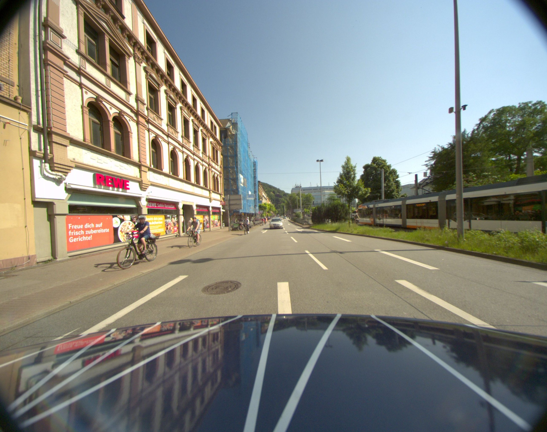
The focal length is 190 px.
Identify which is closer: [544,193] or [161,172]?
[544,193]

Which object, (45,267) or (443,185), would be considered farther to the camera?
(443,185)

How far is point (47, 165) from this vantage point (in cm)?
720

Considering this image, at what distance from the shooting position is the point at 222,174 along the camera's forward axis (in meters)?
32.6

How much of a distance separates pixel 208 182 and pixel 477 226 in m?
24.5

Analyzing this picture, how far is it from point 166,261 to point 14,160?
18.9 feet

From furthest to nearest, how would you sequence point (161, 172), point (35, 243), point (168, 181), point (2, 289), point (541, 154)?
point (541, 154) → point (168, 181) → point (161, 172) → point (35, 243) → point (2, 289)

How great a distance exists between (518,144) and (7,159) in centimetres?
5436

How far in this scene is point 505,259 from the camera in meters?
6.12

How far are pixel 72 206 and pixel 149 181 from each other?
16.5ft

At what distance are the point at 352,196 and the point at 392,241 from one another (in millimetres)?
8290

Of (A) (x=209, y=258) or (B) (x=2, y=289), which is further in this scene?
(A) (x=209, y=258)

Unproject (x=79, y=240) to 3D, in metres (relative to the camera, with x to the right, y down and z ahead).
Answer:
(-8.70, 1.00, 8.55)

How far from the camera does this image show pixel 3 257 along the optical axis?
6038 mm

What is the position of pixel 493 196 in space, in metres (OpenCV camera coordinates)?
(12.76, -1.25, 11.17)

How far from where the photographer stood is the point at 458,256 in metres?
7.38

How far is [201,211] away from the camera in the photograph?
22.0m

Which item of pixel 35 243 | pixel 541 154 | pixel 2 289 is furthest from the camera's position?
pixel 541 154

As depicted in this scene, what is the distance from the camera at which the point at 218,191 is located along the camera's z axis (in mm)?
27999

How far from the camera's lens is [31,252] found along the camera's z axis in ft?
22.1

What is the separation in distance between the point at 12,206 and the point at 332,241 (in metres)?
13.6

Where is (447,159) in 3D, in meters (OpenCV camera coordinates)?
(22.64, -7.68, 25.13)

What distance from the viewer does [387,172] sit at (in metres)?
43.3
